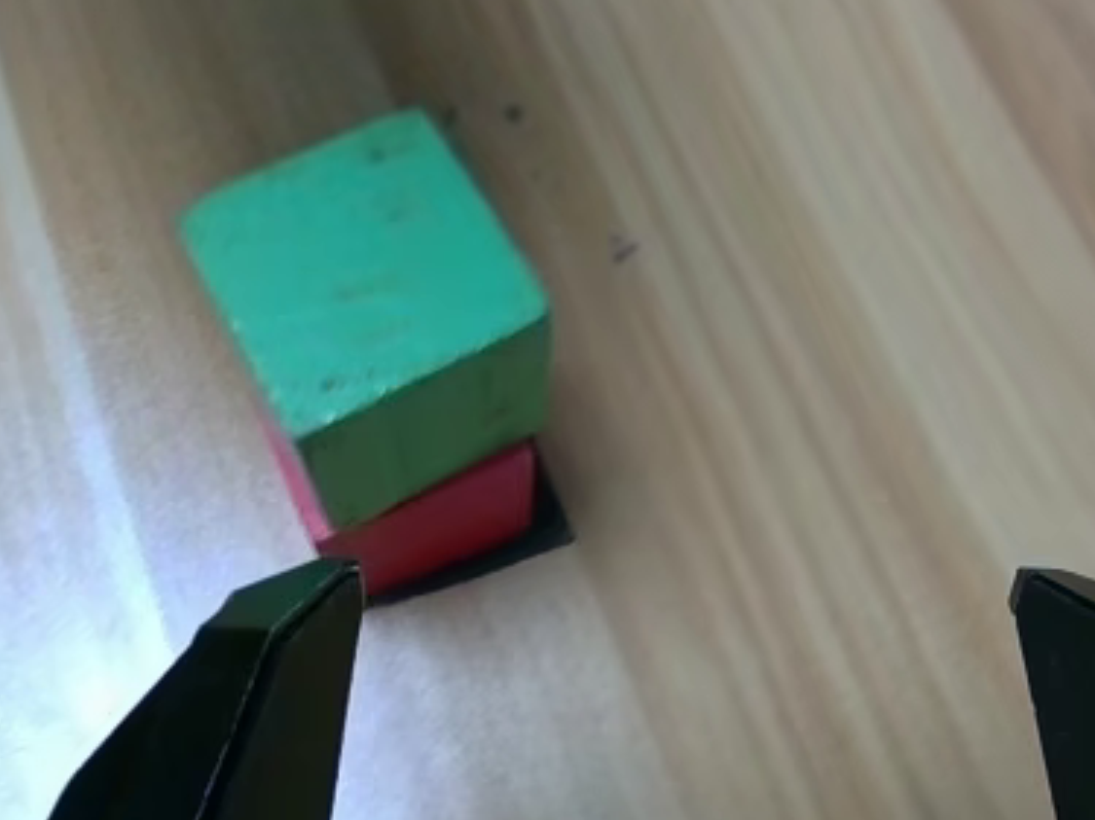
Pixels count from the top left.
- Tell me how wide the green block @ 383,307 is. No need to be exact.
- 4 cm wide.
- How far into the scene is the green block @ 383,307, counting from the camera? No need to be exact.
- I'd say 16 cm.
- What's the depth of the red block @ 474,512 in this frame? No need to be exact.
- 21 cm or so.
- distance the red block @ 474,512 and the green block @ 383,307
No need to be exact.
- Just about 6 cm.
